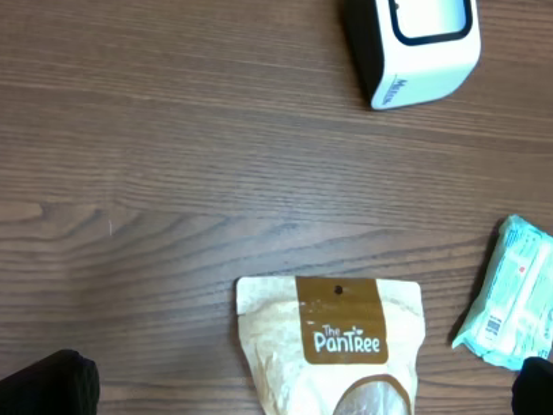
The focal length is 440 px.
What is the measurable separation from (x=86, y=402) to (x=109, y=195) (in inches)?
10.01

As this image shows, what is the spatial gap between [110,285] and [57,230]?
2.12 inches

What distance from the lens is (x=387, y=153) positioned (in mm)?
383

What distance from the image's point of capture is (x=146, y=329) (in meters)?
0.318

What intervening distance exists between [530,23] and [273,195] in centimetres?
33.0

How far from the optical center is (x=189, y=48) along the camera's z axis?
1.210 feet

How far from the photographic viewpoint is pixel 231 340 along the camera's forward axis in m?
0.327

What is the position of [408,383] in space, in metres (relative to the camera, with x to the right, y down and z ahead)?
(0.102, 0.135, 0.330)

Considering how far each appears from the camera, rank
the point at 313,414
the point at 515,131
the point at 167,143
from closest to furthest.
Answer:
the point at 313,414 < the point at 167,143 < the point at 515,131

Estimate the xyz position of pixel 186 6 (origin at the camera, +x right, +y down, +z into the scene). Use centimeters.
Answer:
(-7.4, -16.7, 37.6)

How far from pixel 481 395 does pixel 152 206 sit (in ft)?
1.010

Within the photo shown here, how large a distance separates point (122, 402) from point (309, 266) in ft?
0.540

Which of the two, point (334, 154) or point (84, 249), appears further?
point (334, 154)

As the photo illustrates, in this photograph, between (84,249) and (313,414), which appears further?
(84,249)

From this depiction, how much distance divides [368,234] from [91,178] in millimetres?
219

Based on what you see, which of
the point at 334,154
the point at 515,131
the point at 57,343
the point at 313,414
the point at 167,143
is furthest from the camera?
the point at 515,131

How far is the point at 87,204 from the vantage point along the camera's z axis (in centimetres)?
32.9

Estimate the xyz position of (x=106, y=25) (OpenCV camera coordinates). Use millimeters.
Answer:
(-134, -144, 360)

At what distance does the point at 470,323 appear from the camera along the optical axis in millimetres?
345

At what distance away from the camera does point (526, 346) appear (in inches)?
13.50

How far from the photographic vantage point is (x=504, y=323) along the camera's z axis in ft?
1.128

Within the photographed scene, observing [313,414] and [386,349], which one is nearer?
[313,414]

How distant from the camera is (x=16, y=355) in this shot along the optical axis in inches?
11.84
